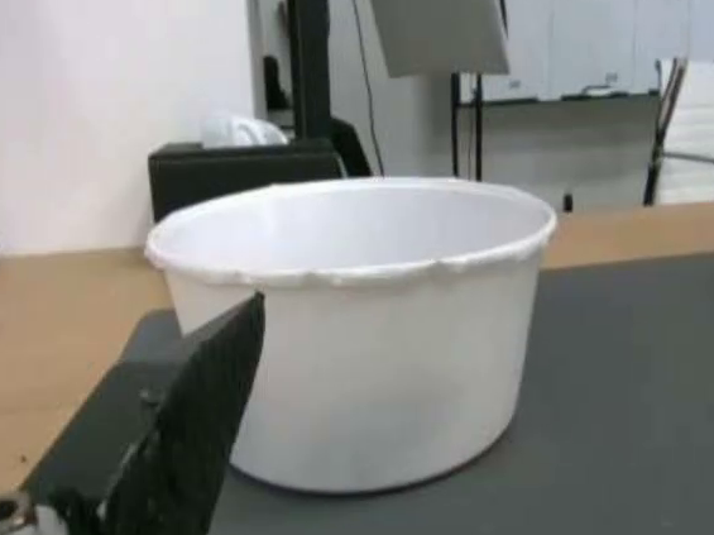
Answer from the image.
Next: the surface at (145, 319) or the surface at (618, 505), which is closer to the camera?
the surface at (618, 505)
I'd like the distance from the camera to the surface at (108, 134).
0.808 m
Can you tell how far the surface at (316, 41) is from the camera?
0.941 m
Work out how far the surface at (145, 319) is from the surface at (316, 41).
0.485 m
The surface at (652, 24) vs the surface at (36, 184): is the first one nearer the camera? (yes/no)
no
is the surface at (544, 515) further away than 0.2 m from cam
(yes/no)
yes
